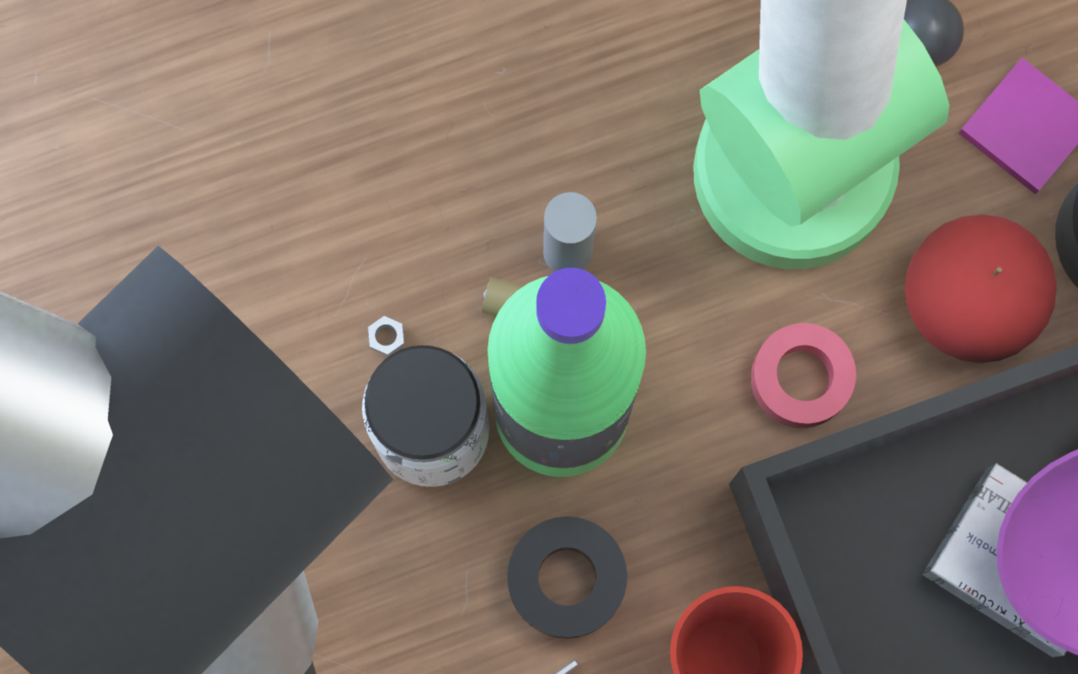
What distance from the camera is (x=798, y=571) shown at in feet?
3.579

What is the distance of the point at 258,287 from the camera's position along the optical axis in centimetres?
119.5

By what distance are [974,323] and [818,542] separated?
0.152 m

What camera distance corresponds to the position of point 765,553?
1130mm

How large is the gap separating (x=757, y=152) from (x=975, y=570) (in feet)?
0.879

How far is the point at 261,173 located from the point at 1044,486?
47.5 centimetres

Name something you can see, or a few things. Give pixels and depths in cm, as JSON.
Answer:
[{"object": "bottle", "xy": [564, 371], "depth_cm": 95.1}]

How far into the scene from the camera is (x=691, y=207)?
120.5 centimetres

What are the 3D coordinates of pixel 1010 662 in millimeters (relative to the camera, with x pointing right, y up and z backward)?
(261, -180, -1153)

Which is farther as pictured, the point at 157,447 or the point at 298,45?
the point at 298,45

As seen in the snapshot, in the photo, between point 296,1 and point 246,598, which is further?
point 296,1

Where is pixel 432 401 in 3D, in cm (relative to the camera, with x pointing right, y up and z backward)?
(-5.5, -3.3, -107.7)

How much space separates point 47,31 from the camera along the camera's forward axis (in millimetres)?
1224

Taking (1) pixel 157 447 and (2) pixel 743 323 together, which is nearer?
(1) pixel 157 447

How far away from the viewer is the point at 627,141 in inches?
47.72

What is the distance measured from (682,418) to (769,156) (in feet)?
0.658

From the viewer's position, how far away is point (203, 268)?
1.197 meters

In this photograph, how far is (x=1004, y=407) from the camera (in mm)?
1180
